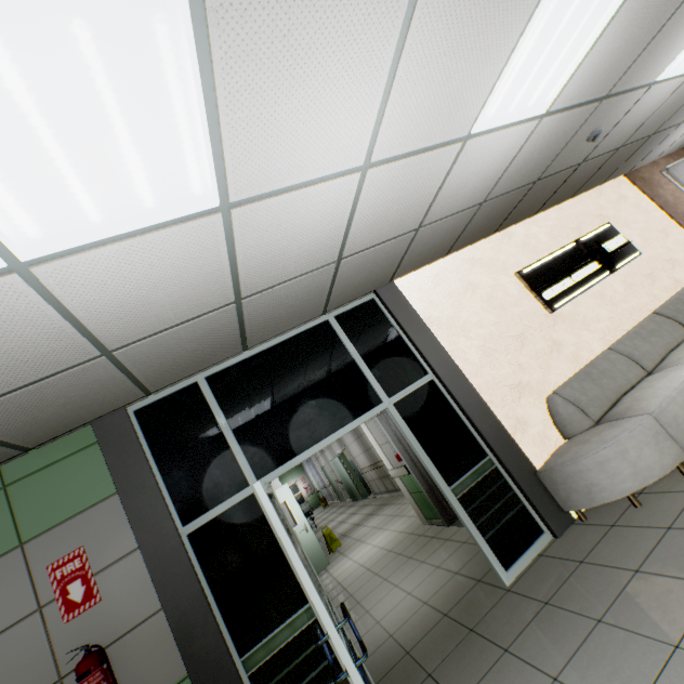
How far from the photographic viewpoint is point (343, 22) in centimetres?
149

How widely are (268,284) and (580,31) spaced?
9.41ft

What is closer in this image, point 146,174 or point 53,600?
point 146,174

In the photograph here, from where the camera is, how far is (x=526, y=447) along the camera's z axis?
12.7ft

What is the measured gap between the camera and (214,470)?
10.7 ft

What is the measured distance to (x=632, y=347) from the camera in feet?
14.8

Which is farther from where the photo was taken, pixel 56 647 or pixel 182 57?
pixel 56 647

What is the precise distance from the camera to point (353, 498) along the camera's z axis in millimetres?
15235

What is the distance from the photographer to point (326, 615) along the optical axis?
2160 millimetres

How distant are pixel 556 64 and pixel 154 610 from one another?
17.0 ft

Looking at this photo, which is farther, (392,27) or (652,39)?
(652,39)

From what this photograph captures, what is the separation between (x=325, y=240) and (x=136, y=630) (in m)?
3.36

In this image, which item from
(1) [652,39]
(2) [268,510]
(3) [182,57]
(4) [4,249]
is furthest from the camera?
(1) [652,39]

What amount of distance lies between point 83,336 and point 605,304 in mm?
6252

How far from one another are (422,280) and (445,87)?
2.64 metres

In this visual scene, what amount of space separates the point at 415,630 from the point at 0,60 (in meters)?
4.87

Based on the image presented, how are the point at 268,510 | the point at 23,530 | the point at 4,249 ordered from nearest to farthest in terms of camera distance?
1. the point at 4,249
2. the point at 268,510
3. the point at 23,530

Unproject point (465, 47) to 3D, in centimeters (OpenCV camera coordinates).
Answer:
(71, -168, 197)

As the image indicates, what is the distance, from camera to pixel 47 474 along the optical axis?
2.97 meters

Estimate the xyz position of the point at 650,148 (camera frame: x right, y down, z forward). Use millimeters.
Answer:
(5519, -3449, 6199)

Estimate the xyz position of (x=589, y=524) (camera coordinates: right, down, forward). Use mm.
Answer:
(2414, 1779, 3386)

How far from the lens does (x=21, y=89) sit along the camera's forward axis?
111cm

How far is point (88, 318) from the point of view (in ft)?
6.86
